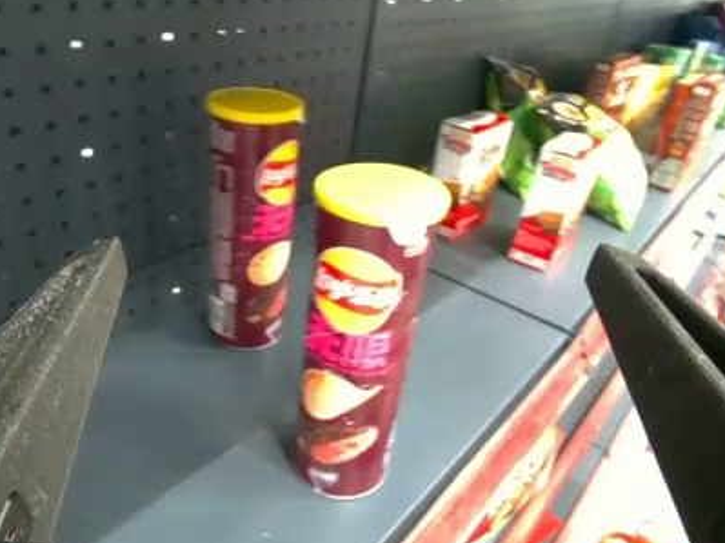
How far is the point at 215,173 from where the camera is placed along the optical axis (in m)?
0.493

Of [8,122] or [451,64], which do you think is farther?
[451,64]

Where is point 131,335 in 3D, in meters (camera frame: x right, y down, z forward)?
(-0.202, 0.056, 0.499)

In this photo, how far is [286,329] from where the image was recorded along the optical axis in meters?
0.554

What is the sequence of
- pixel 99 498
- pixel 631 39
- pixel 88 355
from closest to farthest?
pixel 88 355
pixel 99 498
pixel 631 39

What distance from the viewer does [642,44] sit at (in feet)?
5.117

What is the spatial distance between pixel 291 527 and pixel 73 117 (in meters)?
0.339

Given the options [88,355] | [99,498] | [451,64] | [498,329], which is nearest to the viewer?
[88,355]

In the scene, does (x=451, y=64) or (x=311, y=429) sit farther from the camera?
(x=451, y=64)

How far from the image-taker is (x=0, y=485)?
0.070 m

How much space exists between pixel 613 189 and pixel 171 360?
2.152ft

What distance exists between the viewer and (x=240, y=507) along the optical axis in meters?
0.378

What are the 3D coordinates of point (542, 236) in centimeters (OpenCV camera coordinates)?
(21.9, -4.2, 75.3)

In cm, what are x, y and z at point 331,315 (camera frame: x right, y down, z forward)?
(-1.9, 2.6, 34.4)

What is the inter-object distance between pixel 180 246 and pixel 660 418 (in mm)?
512

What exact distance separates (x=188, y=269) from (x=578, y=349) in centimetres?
39.2

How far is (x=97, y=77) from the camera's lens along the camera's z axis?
1.455 feet

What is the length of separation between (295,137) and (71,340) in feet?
1.365

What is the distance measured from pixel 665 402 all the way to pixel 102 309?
0.102 m

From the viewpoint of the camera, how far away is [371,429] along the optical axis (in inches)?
14.54

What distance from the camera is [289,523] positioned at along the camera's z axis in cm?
37.3

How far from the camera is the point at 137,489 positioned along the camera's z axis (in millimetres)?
380

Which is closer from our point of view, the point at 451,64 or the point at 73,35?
the point at 73,35
